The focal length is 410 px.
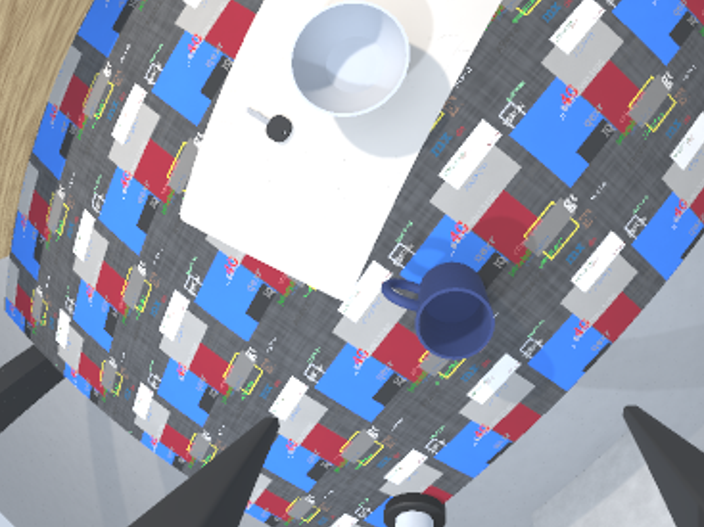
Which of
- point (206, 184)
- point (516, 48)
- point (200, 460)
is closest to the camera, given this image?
point (516, 48)

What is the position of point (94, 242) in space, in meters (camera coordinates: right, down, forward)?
(-0.352, -0.030, 0.490)

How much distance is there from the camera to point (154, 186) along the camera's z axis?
17.69 inches

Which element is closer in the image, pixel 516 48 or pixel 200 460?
pixel 516 48

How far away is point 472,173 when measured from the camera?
1.243 ft

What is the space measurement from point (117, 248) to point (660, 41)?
675mm

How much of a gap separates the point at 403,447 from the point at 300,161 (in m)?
0.362

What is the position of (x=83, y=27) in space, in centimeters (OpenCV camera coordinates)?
(-37.6, -30.3, 41.3)

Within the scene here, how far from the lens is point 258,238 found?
1.444ft

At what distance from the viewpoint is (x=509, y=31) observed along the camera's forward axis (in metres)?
0.333

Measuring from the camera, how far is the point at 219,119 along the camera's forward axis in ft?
1.351

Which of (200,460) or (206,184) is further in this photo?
(200,460)

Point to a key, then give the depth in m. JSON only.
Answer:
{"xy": [273, 125], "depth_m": 0.399}

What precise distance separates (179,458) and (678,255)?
2.469 ft

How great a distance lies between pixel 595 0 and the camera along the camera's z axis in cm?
30.2

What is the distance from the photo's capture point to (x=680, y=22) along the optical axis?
11.12 inches

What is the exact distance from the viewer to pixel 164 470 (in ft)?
4.962

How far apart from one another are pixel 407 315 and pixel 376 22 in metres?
0.297

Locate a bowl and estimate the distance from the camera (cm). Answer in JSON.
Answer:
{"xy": [350, 58], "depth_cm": 36.6}

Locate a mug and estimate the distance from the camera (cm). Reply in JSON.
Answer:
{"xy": [447, 313], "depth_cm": 42.0}
